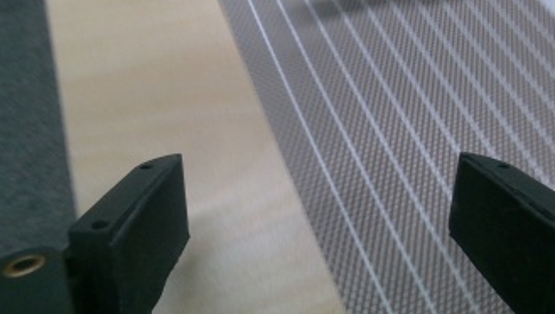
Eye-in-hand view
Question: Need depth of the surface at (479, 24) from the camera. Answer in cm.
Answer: It's roughly 16.7 cm from the lens.

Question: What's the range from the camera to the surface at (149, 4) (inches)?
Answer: About 6.3 in from the camera.

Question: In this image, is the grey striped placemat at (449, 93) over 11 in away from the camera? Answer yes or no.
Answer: no

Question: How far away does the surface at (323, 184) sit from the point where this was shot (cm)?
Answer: The surface at (323, 184) sits about 12.7 cm away.

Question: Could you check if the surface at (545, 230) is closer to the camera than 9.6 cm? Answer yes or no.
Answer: yes

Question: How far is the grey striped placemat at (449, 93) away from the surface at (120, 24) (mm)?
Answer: Close to 140 mm.

